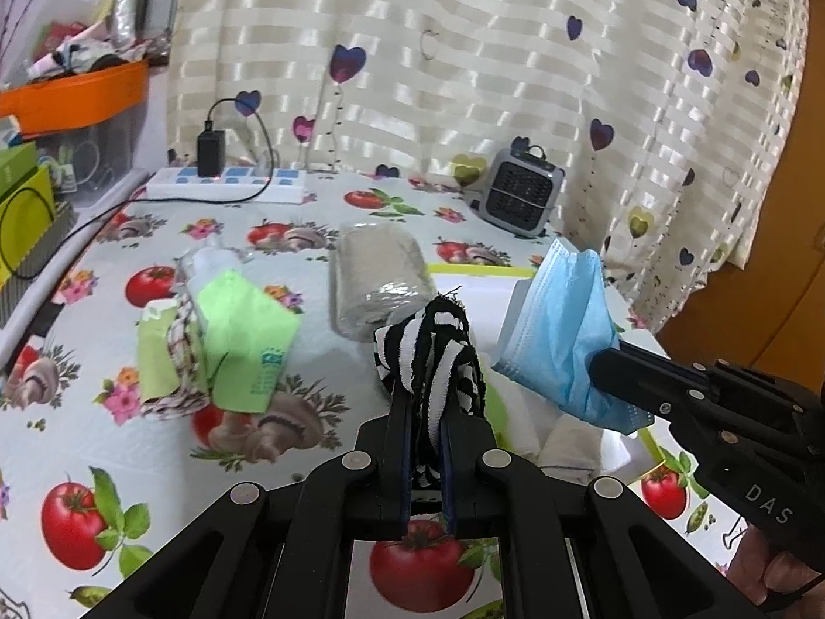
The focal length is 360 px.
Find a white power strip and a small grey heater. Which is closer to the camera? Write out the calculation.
White power strip: pixel (172, 181), depth ≈ 42.6 cm
Small grey heater: pixel (523, 184), depth ≈ 54.5 cm
Comparison: 42.6 < 54.5
Closer: white power strip
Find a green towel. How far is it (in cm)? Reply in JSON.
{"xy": [250, 329], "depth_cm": 27.2}
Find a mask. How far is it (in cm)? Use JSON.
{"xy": [559, 323], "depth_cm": 15.6}
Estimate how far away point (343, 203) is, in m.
0.532
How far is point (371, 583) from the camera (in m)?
0.166
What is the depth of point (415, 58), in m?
0.485
